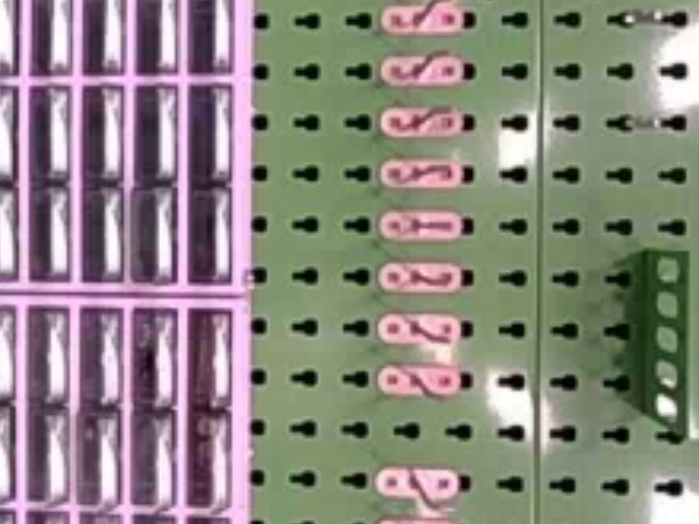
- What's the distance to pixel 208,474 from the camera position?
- 20.5 inches, roughly.
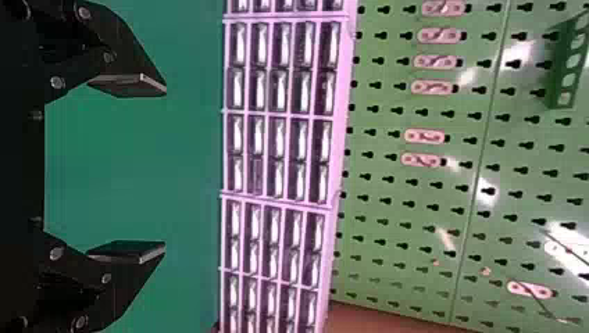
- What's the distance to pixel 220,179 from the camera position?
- 23.7 inches, roughly.
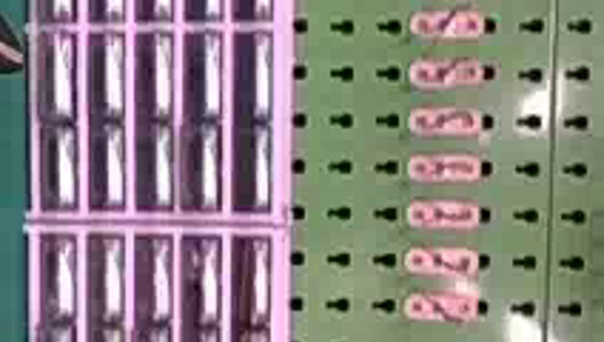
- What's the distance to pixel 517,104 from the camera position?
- 26.1 inches, roughly.
